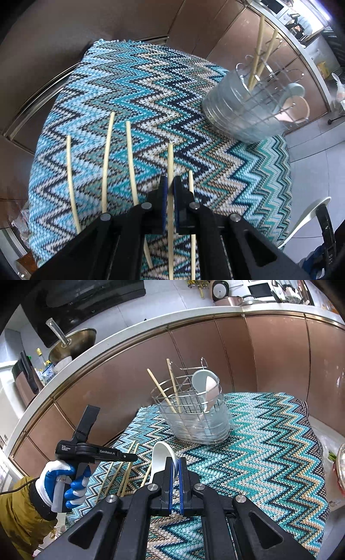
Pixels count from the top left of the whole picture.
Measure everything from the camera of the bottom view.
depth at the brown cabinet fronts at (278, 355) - 56.7 cm.
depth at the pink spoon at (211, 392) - 19.6 cm.
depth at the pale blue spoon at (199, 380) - 22.9 cm.
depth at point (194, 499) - 7.0 cm.
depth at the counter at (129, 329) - 38.8 cm.
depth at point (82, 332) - 40.9 cm.
